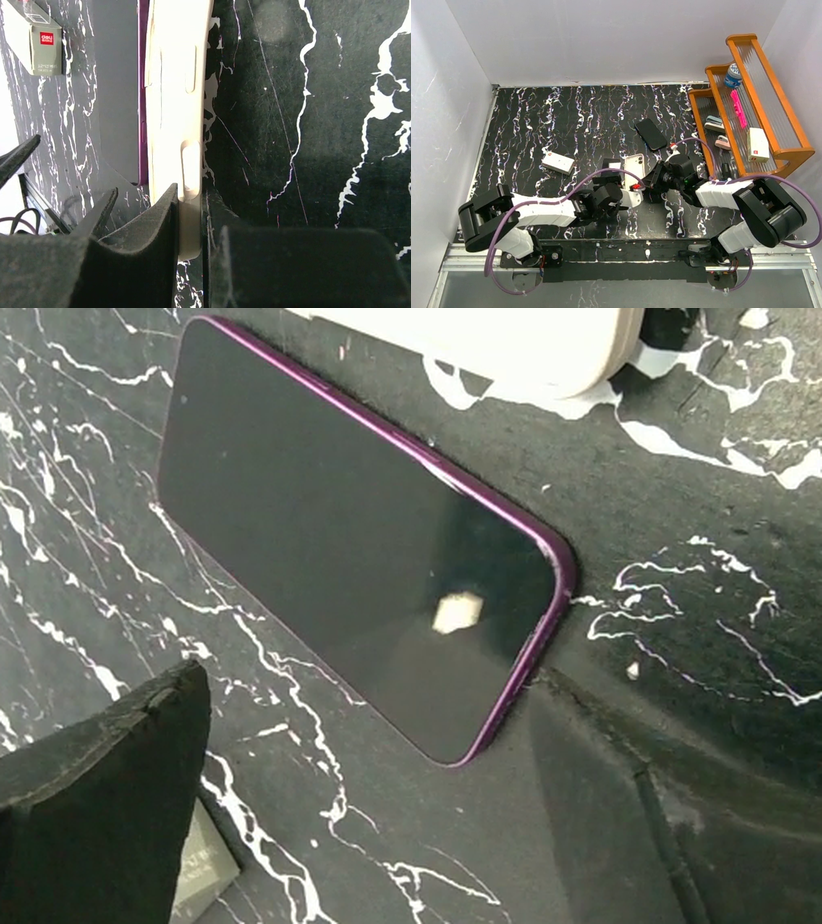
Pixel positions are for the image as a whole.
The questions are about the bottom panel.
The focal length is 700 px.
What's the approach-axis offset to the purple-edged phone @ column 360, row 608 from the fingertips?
1.8 inches from the fingertips.
